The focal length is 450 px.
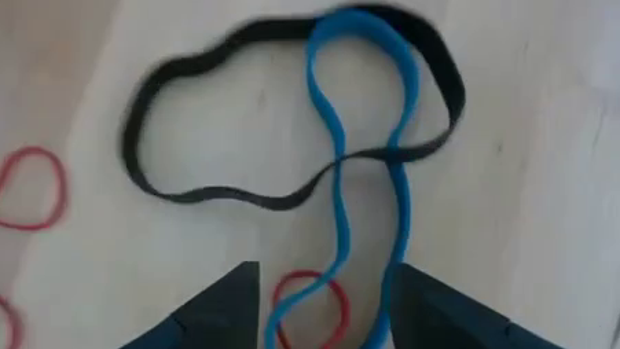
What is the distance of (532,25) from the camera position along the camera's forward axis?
20.6 centimetres

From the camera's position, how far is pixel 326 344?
172 mm

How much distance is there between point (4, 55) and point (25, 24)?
0.65 inches

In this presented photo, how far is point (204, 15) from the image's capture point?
0.641 feet

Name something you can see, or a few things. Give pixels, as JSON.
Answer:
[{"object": "black band", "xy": [272, 202]}, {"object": "blue band", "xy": [359, 188]}]

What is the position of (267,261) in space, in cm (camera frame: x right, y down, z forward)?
(-1.7, 3.5, 17.6)

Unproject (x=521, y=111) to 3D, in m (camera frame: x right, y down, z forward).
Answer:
(0.089, -0.026, 0.198)

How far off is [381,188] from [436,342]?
11.4 cm

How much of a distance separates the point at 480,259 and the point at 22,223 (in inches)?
7.35

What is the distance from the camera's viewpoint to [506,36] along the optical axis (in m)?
0.204

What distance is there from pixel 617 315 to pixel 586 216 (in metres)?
0.041

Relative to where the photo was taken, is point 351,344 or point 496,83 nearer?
point 351,344

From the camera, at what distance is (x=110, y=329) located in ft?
0.544

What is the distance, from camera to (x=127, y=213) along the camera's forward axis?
6.91 inches

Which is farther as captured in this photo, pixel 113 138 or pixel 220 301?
pixel 113 138

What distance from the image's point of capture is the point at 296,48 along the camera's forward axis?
0.196 m

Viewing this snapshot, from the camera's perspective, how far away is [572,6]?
8.26 inches

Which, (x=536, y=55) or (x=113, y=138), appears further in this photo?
(x=536, y=55)
